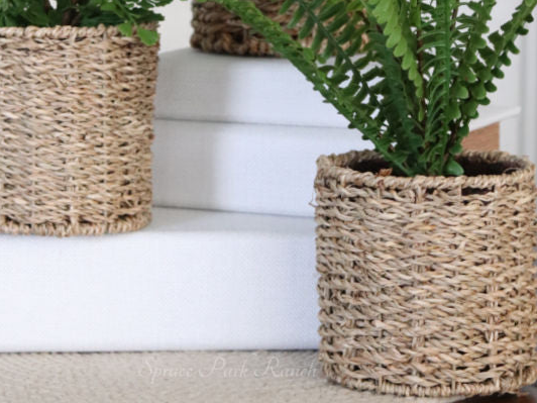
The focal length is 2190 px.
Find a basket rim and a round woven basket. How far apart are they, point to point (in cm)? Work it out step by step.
Basket rim: pixel (425, 181), depth ≈ 113.1 cm
Round woven basket: pixel (428, 276), depth ≈ 112.9 cm
Gap in the image plane ≈ 4.9 cm
Depth gap = 113.1 − 112.9 = 0.2 cm
Distance = √(gap in the image plane² + depth gap²) = √(4.9² + 0.2²) = 4.9 cm
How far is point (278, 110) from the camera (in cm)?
129.2
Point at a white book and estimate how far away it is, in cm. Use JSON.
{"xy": [135, 288], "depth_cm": 121.9}
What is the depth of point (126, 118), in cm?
121.7
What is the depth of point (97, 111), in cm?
120.0
